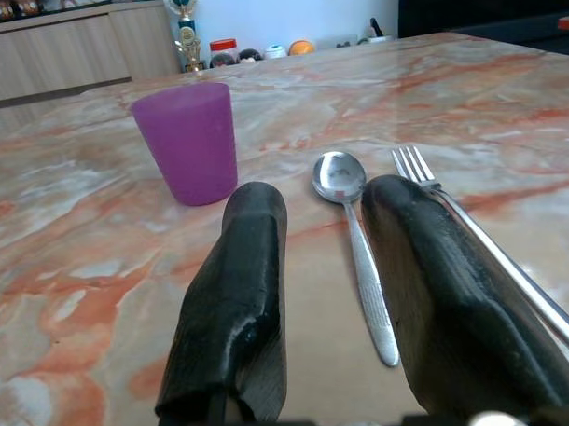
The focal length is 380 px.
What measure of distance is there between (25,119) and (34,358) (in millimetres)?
1052

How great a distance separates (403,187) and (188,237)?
0.197m

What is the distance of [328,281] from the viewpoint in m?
0.198

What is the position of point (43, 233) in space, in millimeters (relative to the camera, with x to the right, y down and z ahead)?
(-188, 16, 297)

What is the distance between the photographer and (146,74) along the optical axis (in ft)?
3.295

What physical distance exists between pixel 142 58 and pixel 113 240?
0.864 m

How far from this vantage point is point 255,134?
0.427 meters

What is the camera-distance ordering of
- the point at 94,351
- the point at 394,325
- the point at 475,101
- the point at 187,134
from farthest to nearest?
1. the point at 475,101
2. the point at 187,134
3. the point at 94,351
4. the point at 394,325

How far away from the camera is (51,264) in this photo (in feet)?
0.839

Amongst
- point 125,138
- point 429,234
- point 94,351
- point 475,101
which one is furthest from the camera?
point 125,138

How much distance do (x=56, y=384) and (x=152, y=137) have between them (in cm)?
16.0

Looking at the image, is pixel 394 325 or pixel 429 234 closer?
pixel 429 234

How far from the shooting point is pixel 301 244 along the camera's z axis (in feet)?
0.752

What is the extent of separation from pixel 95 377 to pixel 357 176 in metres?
0.200

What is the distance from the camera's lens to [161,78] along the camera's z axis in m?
0.914

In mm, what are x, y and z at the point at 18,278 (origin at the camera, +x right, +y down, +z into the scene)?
(-173, 42, 247)

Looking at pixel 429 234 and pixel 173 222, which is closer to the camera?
pixel 429 234

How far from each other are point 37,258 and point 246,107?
1.154 ft

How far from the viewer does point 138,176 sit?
37.3 centimetres

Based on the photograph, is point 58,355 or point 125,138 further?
point 125,138

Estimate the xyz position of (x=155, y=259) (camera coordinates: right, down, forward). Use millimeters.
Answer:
(-82, 30, 243)

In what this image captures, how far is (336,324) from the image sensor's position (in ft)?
0.568

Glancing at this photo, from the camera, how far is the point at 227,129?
0.282m
